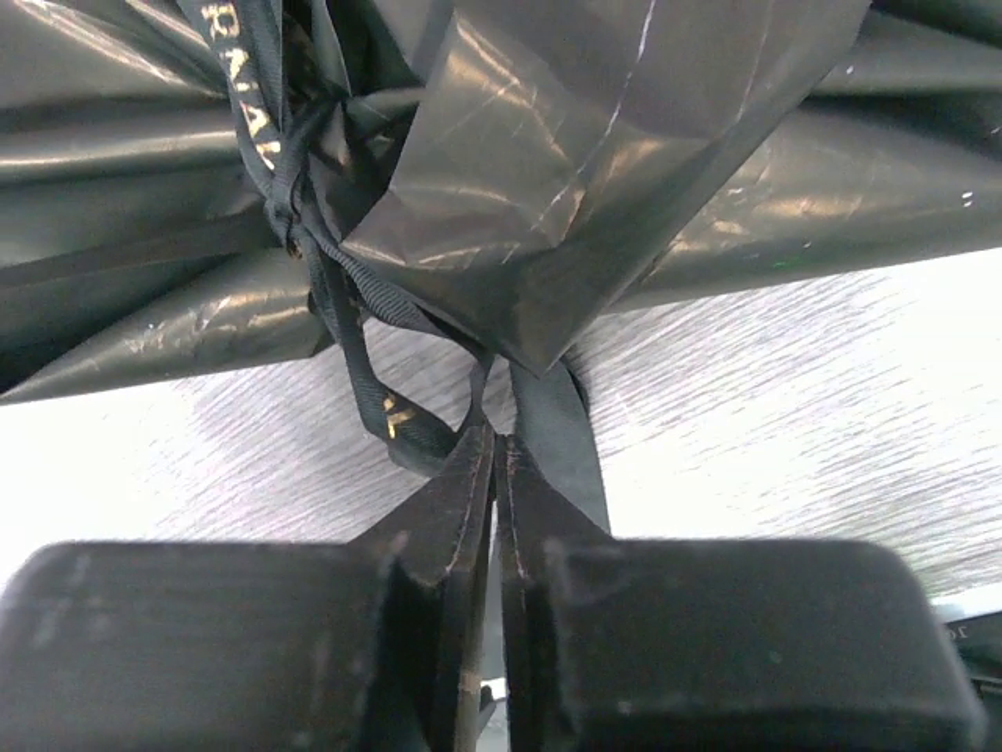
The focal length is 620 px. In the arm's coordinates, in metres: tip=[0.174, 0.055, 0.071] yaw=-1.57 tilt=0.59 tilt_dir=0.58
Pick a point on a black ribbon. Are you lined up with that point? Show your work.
Black ribbon: at (360, 368)
Spot straight below the gripper: (557, 367)
Error right in the image ~ -0.026 m
Error up in the image ~ 0.022 m
Image right, in the arm's axes = (cos(yaw), sin(yaw)) = (cos(-1.57), sin(-1.57)) = (0.001, -1.000)
Image up, in the arm's axes = (-sin(yaw), cos(yaw)) = (1.000, 0.001)
Move = error right * image right + error up * image up = -0.026 * (0.001, -1.000) + 0.022 * (1.000, 0.001) = (0.022, 0.026) m
New position = tip + move = (0.174, 0.055) + (0.022, 0.026) = (0.196, 0.081) m
Length of the move = sqrt(0.022**2 + 0.026**2) = 0.034 m
Lined up (within 0.02 m)? 0.034 >= 0.02, so no
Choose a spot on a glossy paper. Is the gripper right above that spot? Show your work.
Glossy paper: at (627, 141)
Spot straight below the gripper: (557, 367)
Error right in the image ~ 0.030 m
Error up in the image ~ 0.070 m
Image right, in the arm's axes = (cos(yaw), sin(yaw)) = (cos(-1.57), sin(-1.57)) = (0.001, -1.000)
Image up, in the arm's axes = (-sin(yaw), cos(yaw)) = (1.000, 0.001)
Move = error right * image right + error up * image up = 0.030 * (0.001, -1.000) + 0.070 * (1.000, 0.001) = (0.070, -0.030) m
New position = tip + move = (0.174, 0.055) + (0.070, -0.030) = (0.244, 0.025) m
Length of the move = sqrt(0.070**2 + (-0.030)**2) = 0.076 m
Lined up (within 0.02 m)? 0.076 >= 0.02, so no
